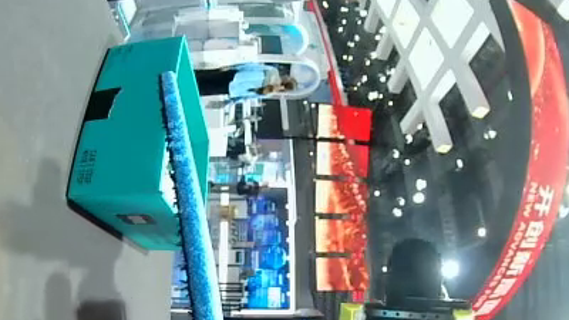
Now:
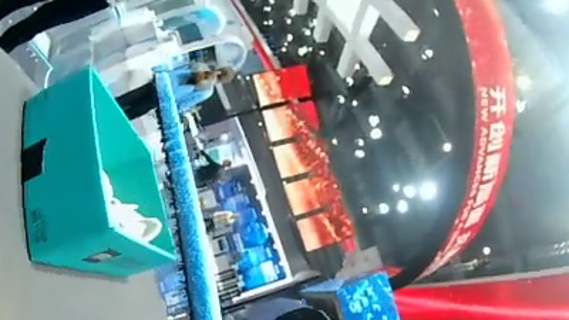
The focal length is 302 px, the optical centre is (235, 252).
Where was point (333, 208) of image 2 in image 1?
[355, 257]
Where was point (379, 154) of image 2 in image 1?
[415, 218]
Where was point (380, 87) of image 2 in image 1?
[436, 153]
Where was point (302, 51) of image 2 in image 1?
[372, 96]
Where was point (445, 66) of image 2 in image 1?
[504, 151]
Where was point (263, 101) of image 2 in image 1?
[321, 133]
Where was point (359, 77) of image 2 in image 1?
[419, 137]
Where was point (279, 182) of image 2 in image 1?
[312, 215]
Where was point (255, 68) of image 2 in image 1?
[323, 99]
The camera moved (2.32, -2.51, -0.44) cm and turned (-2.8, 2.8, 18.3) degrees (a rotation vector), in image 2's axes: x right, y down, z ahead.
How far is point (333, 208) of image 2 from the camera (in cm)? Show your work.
Match in image 1: (355, 257)
Lens distortion: too large to triangulate
Estimated depth ≈ 619.0 cm
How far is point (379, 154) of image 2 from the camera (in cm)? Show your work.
Match in image 1: (415, 218)
Lens distortion: too large to triangulate
Estimated depth ≈ 526.1 cm
